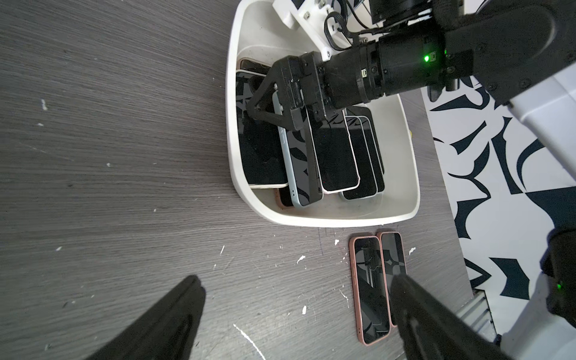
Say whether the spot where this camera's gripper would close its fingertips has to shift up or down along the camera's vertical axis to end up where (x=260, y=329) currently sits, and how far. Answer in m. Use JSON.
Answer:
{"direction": "down", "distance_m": 0.120}

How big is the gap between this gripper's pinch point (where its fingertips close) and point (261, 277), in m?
0.173

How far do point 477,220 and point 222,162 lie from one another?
0.776 meters

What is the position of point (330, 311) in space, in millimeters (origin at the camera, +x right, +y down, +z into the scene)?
(54, 188, 291)

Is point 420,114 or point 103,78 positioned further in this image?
point 420,114

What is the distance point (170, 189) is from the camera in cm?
21.7

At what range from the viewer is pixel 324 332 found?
0.914 feet

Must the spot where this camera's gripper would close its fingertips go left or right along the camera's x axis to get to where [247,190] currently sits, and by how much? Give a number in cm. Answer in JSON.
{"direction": "left", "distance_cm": 4.2}

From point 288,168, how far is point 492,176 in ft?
2.257

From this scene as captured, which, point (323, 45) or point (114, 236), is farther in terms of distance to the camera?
point (323, 45)

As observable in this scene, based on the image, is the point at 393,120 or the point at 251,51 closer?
the point at 251,51

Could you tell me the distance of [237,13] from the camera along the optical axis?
214 millimetres

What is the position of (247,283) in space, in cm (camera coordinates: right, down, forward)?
(-5.4, 12.2, 23.8)

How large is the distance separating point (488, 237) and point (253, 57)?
0.793 metres

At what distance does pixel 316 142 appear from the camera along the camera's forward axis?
0.300 meters

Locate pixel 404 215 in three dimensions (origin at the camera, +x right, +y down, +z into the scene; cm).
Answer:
(17.7, 6.2, 31.9)

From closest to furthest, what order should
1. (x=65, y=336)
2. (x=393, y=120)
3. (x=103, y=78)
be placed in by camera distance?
(x=65, y=336), (x=103, y=78), (x=393, y=120)

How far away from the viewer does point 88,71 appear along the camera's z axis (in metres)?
0.201

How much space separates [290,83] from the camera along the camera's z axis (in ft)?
0.667

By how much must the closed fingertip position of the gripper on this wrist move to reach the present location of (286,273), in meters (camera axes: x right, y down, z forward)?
(-0.008, 0.074, 0.173)

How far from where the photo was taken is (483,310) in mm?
568

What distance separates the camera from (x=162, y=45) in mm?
248

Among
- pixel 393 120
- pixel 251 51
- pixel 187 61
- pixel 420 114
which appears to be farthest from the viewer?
pixel 420 114

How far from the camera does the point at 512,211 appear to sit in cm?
56.3

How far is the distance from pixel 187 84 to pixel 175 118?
4.8cm

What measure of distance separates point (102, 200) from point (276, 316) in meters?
0.220

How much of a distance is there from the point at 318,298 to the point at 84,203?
0.284m
